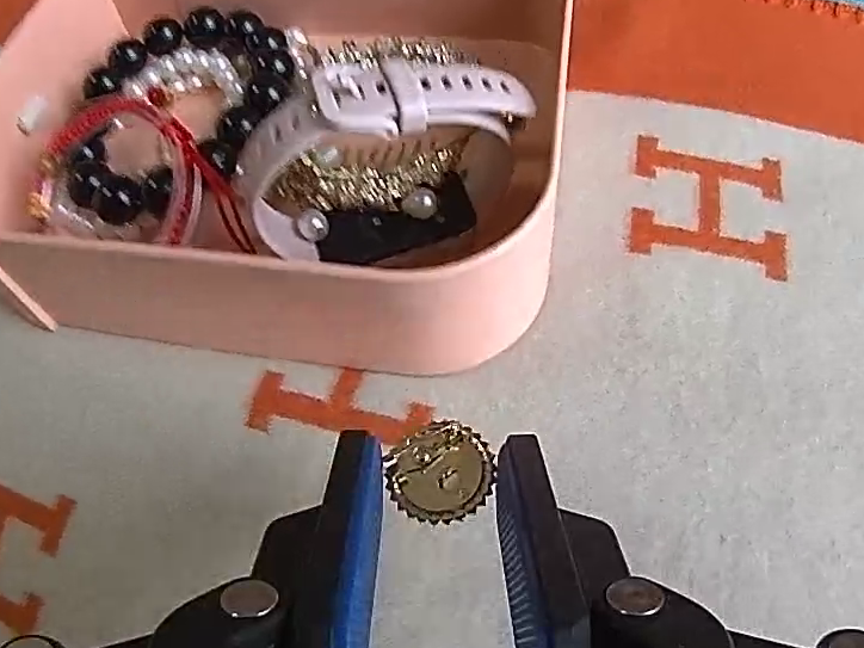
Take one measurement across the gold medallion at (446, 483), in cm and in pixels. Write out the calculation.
True size ≈ 1.7 cm
Edges: (416, 433), (466, 515)
Size in the image = √((466 - 416)² + (515 - 433)²) = 96 px
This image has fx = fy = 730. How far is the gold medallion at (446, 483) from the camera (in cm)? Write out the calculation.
Distance = focal length · true size / size in the image = 730 · 1.7 / 96 = 12.9 cm
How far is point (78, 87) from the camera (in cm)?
23.5
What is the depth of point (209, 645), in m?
0.064
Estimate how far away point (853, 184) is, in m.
0.197
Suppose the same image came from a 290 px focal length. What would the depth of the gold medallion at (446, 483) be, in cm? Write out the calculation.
Distance = focal length · true size / size in the image = 290 · 1.7 / 96 = 5.1 cm
